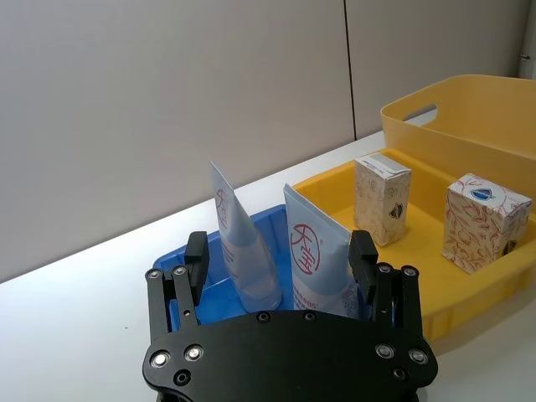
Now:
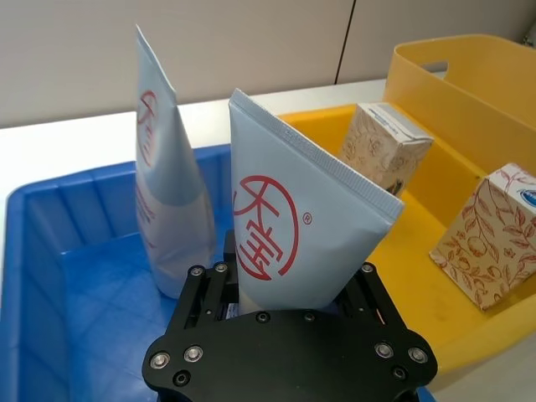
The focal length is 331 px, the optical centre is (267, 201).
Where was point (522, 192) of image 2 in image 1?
[472, 191]
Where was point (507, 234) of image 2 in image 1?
[475, 222]
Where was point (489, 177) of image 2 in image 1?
[450, 187]
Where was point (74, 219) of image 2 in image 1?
hidden
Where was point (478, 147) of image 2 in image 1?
[455, 166]
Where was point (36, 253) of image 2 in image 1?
hidden
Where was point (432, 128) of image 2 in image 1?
[422, 159]
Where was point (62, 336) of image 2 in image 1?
hidden
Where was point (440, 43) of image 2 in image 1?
[421, 92]
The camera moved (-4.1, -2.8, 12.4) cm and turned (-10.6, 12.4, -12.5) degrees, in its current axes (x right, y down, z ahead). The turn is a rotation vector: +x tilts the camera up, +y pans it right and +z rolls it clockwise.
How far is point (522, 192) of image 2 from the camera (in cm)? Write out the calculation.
Same point in image 1: (472, 191)
Lens distortion: small
With the camera's turn undone = (472, 191) rotated by (10.6, -12.4, 12.5) degrees = (389, 167)
Parallax in x = 389 - 522 = -133 px
Pixels from centre = 389 - 267 = 122 px
Depth = (focal length · move right - pixels from centre · move ahead) / parallax = (331 · (-4.1) - 122 · 12.4) / (-133) = (-1357.1 - 1512.8) / (-133) = -2869.9 / (-133) = 21.6 cm
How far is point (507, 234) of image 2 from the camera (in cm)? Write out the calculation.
Same point in image 1: (475, 222)
Lens distortion: small
With the camera's turn undone = (475, 222) rotated by (10.6, -12.4, 12.5) degrees = (383, 195)
Parallax in x = 383 - 507 = -124 px
Pixels from centre = 383 - 267 = 116 px
Depth = (focal length · move right - pixels from centre · move ahead) / parallax = (331 · (-4.1) - 116 · 12.4) / (-124) = (-1357.1 - 1438.4) / (-124) = -2795.5 / (-124) = 22.5 cm
